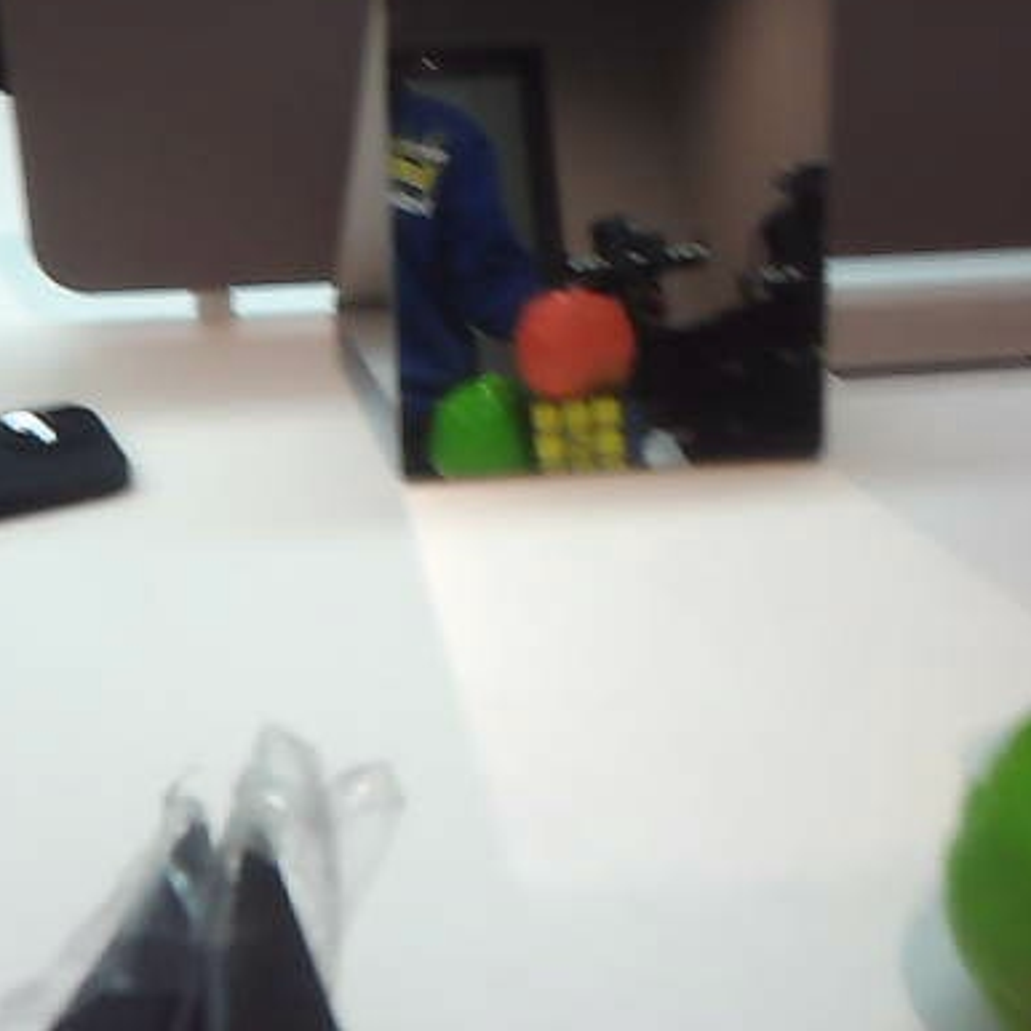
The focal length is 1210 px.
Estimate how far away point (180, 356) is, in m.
0.662
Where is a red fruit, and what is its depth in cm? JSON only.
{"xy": [572, 335], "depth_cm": 53.2}
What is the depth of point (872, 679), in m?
0.408
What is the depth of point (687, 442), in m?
0.544
